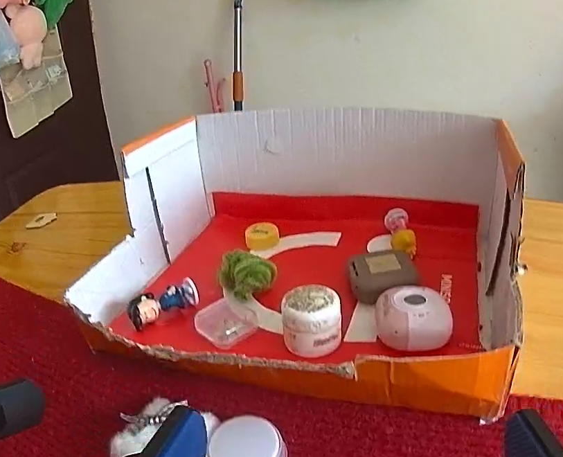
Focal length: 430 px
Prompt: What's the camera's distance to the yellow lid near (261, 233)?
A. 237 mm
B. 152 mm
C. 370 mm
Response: C. 370 mm

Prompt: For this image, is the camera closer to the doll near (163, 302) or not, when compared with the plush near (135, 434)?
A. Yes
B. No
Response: B. No

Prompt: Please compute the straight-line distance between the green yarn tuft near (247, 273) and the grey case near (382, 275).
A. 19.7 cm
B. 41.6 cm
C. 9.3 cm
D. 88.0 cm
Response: C. 9.3 cm

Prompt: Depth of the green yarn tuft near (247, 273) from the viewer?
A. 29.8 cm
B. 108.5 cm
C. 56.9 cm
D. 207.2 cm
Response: A. 29.8 cm

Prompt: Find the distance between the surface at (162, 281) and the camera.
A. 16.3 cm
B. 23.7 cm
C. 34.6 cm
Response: C. 34.6 cm

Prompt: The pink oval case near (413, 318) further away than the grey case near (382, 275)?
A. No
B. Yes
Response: A. No

